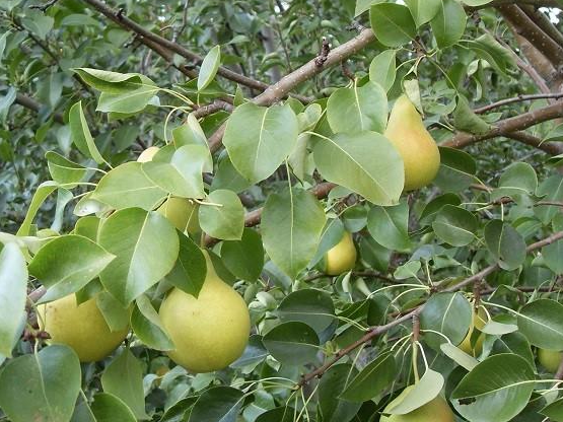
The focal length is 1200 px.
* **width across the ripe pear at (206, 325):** 2.8 inches
